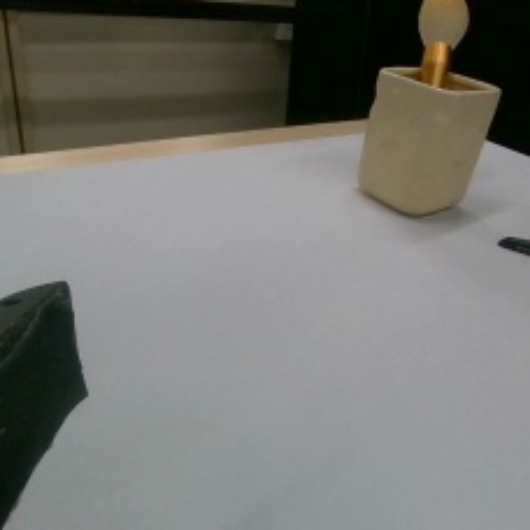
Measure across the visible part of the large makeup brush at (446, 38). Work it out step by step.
True size: about 3.4 cm
Endpoints: (421, 38), (461, 38)
Size in the image = 461 - 421 = 40 px
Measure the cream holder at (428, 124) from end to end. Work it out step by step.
True size: about 10.0 cm
Endpoints: (407, 212), (438, 90)
Size in the image = sqrt((438 - 407)^2 + (212 - 90)^2) = 126 px
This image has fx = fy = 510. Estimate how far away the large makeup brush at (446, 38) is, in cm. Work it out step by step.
Depth = focal length * true size / size in the image = 510 * 3.4 / 40 = 43.4 cm
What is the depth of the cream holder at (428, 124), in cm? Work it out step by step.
Depth = focal length * true size / size in the image = 510 * 10.0 / 126 = 40.5 cm
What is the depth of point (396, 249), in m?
0.387
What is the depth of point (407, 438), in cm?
23.1
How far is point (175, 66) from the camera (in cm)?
163.1
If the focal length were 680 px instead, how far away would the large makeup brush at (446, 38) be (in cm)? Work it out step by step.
Depth = focal length * true size / size in the image = 680 * 3.4 / 40 = 57.8 cm
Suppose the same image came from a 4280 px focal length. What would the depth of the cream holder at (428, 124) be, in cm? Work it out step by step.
Depth = focal length * true size / size in the image = 4280 * 10.0 / 126 = 339.7 cm
